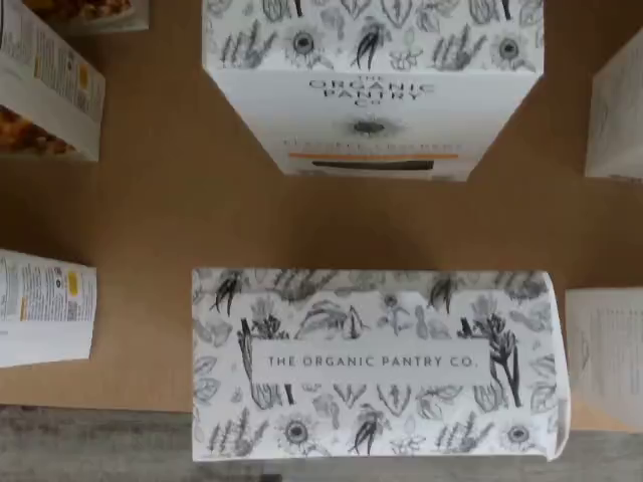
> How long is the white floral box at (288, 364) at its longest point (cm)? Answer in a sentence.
It's 12.0 centimeters long.
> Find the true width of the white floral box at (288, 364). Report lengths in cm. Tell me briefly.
5.9 centimeters wide.
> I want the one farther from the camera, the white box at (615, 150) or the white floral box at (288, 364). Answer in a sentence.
The white box is the more distant one.
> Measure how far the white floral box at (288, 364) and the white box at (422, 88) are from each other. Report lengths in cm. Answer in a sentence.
The distance is about 11.5 centimeters.
